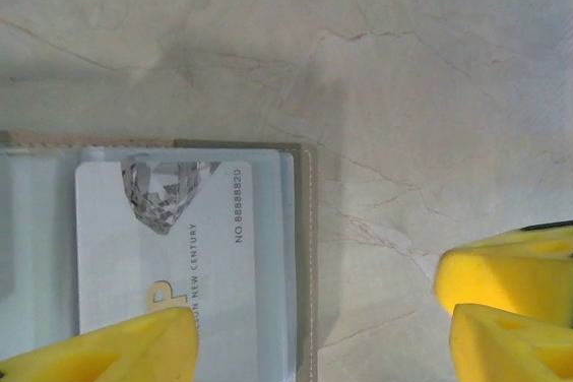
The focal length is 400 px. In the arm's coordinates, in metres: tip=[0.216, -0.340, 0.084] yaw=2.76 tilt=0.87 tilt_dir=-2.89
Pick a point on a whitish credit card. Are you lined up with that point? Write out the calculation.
Whitish credit card: at (164, 266)
Where the gripper would land if lowered straight down: (209, 285)
Error right in the image ≈ -0.015 m
Error up in the image ≈ 0.008 m
Image right, in the arm's axes = (cos(yaw), sin(yaw)) = (cos(2.76), sin(2.76)) = (-0.928, 0.372)
Image up, in the arm's axes = (-sin(yaw), cos(yaw)) = (-0.372, -0.928)
Move = error right × image right + error up × image up = -0.015 × (-0.928, 0.372) + 0.008 × (-0.372, -0.928) = (0.011, -0.013) m
Goal = tip + move = (0.216, -0.340) + (0.011, -0.013) = (0.227, -0.353) m
Distance to move = √(0.011² + (-0.013)²) = 0.017 m
Lined up (within 0.02 m)? 0.017 < 0.02, so yes
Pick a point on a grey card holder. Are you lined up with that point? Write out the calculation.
Grey card holder: at (306, 266)
Where the gripper would land if lowered straight down: (209, 285)
Error right in the image ≈ 0.051 m
Error up in the image ≈ -0.002 m
Image right, in the arm's axes = (cos(yaw), sin(yaw)) = (cos(2.76), sin(2.76)) = (-0.928, 0.372)
Image up, in the arm's axes = (-sin(yaw), cos(yaw)) = (-0.372, -0.928)
Move = error right × image right + error up × image up = 0.051 × (-0.928, 0.372) + (-0.002) × (-0.372, -0.928) = (-0.047, 0.021) m
Goal = tip + move = (0.216, -0.340) + (-0.047, 0.021) = (0.169, -0.319) m
Distance to move = √((-0.047)² + 0.021²) = 0.051 m
Lined up (within 0.02 m)? 0.051 ≥ 0.02, so no
